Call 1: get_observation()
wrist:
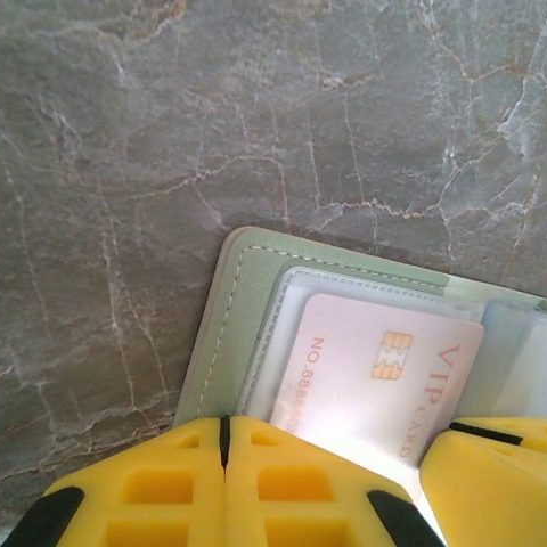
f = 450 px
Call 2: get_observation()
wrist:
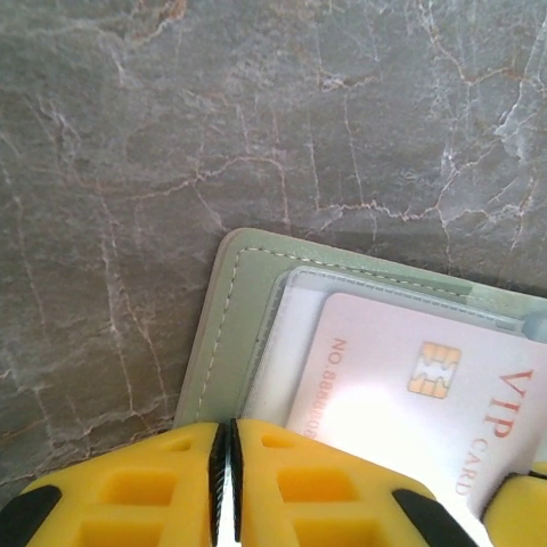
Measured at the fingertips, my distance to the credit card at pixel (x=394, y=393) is thirty-seven millimetres.
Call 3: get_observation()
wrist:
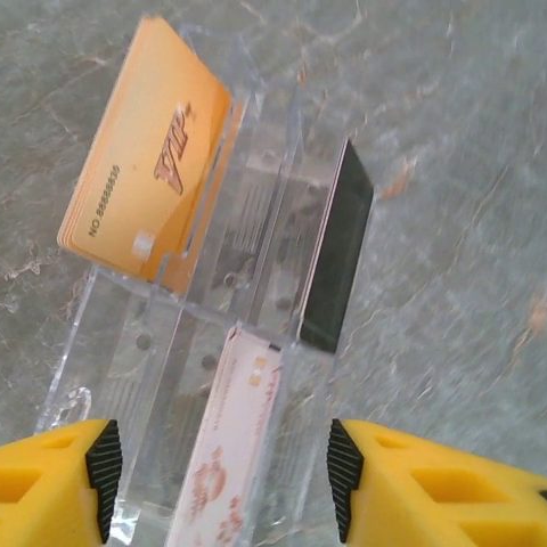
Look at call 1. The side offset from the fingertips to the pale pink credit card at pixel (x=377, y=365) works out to thirty-five millimetres right.
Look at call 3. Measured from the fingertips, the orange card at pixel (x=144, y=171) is ninety-six millimetres away.
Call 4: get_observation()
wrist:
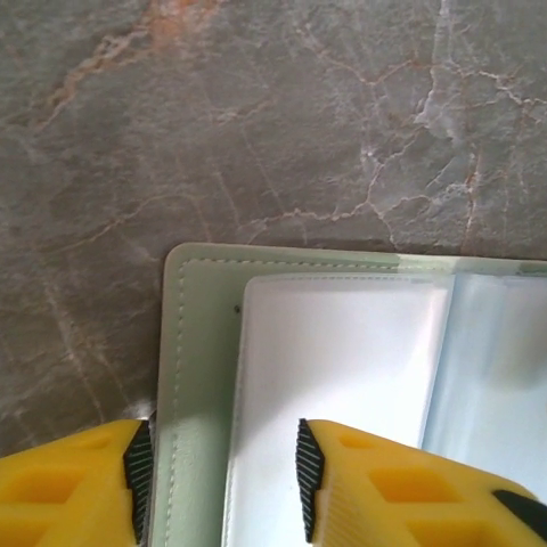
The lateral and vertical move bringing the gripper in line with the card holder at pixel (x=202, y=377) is five millimetres left and six millimetres up.
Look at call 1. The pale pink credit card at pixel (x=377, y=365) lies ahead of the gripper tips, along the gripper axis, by fourteen millimetres.
